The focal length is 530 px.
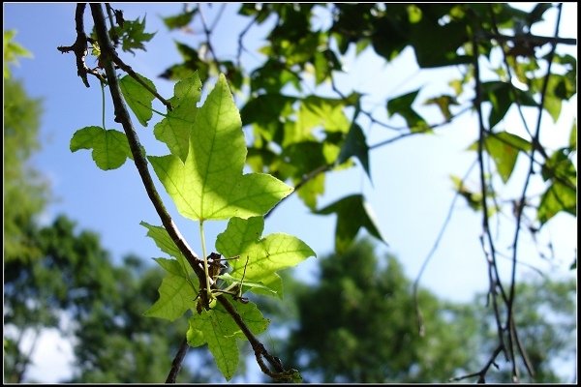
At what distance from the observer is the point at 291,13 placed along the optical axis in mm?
878

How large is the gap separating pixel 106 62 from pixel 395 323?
10689 mm

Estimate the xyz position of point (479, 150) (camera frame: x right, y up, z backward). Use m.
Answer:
(0.22, 0.05, -0.62)

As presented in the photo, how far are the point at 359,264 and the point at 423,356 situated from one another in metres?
2.38

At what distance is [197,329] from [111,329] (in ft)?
35.1

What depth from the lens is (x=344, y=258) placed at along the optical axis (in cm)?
1128

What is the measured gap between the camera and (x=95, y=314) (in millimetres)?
10164

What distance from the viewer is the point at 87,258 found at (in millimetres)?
10555

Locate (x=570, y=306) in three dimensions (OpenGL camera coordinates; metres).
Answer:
(4.62, -1.86, -8.78)

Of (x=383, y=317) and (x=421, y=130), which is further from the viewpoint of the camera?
(x=383, y=317)

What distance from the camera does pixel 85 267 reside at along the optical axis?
10469 mm

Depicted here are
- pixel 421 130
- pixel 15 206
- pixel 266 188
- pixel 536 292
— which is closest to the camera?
pixel 266 188

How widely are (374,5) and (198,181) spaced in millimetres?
724

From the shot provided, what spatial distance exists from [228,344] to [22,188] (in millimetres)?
8834

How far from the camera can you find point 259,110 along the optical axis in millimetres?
818

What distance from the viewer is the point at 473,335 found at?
398 inches

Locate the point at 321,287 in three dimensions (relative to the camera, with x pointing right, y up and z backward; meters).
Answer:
(0.64, -1.98, -11.18)

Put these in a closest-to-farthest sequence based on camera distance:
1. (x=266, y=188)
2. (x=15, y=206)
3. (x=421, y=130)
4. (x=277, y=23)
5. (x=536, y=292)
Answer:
(x=266, y=188)
(x=421, y=130)
(x=277, y=23)
(x=15, y=206)
(x=536, y=292)

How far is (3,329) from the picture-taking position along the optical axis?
47 cm

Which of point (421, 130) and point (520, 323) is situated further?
point (520, 323)

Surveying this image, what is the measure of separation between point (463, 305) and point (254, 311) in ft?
35.6

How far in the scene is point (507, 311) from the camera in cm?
60

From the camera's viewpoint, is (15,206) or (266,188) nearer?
(266,188)
